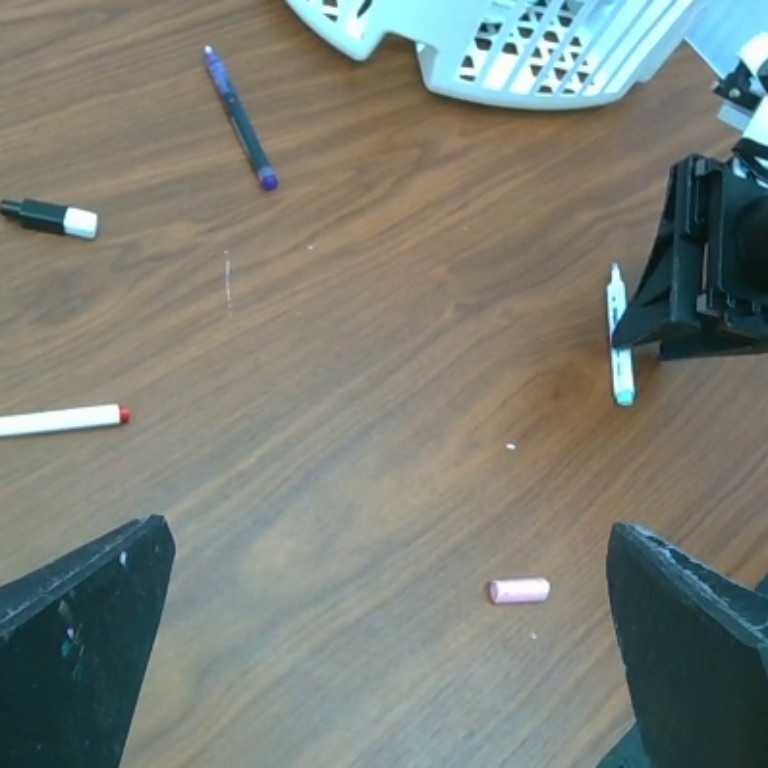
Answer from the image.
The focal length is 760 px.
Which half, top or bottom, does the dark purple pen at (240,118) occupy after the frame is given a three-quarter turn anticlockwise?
top
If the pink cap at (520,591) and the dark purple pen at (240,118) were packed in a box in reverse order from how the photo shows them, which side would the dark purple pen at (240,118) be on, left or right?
right
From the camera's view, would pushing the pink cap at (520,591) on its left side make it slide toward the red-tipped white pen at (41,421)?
no
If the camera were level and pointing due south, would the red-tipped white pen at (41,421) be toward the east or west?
east
